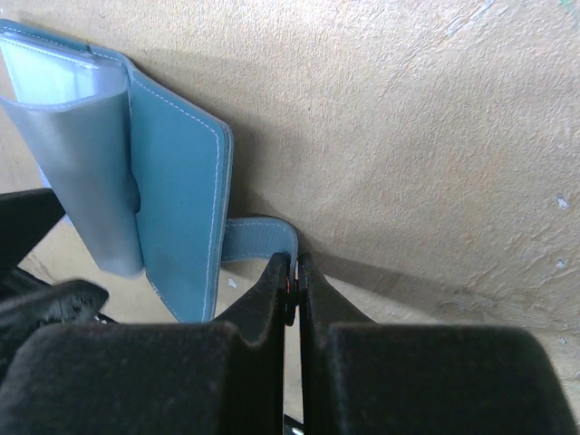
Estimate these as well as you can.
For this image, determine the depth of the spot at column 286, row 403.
about 21.7 cm
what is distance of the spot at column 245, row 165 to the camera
about 14.4 cm
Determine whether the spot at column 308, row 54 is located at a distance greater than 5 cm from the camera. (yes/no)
yes
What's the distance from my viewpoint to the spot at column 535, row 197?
about 9.8 cm
